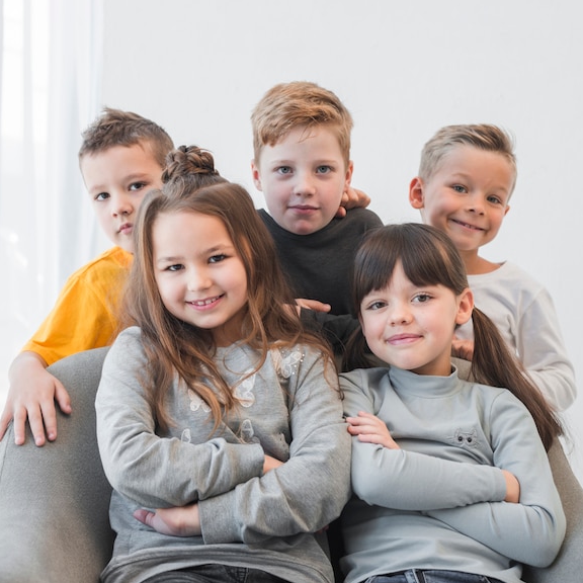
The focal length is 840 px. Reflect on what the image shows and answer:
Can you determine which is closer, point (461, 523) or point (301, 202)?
point (461, 523)

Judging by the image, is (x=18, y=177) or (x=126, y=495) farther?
(x=18, y=177)

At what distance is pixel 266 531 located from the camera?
124 cm

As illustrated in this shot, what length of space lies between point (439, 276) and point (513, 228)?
55.9 inches

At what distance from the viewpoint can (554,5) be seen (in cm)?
264

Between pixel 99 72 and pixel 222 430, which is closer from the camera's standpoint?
pixel 222 430

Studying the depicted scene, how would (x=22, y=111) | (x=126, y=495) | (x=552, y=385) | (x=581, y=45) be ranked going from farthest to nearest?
(x=581, y=45)
(x=22, y=111)
(x=552, y=385)
(x=126, y=495)

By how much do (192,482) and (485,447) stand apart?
50cm

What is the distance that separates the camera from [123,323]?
1.55 m

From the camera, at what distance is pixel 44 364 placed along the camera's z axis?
157 cm

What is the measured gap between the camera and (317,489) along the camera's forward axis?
126cm

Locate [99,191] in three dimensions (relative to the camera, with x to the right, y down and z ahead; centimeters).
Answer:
(-41, -21, 179)

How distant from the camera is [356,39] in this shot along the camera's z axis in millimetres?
2710

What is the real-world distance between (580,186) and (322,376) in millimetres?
1619

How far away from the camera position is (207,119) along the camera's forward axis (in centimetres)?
277

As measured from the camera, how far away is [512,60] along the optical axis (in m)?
2.67

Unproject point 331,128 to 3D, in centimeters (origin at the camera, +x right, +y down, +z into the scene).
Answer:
(8, -34, 176)

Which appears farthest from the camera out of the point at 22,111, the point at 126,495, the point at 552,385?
the point at 22,111

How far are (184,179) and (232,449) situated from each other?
47 centimetres

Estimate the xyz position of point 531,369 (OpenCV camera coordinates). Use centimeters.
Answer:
(52, 17, 181)

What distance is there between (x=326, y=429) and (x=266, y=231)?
38 centimetres

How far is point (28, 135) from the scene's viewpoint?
2139 mm

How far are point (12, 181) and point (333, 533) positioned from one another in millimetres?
1229
